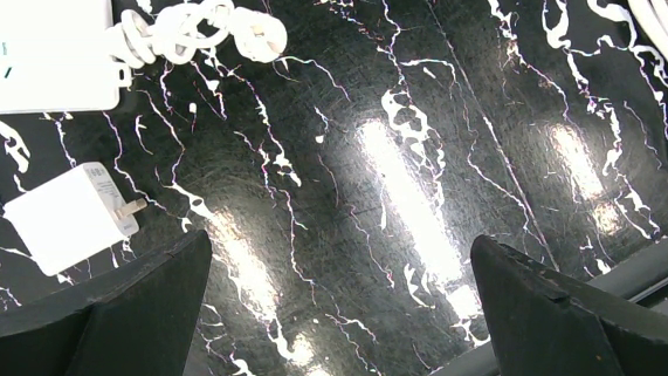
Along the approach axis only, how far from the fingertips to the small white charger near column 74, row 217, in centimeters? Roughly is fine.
9
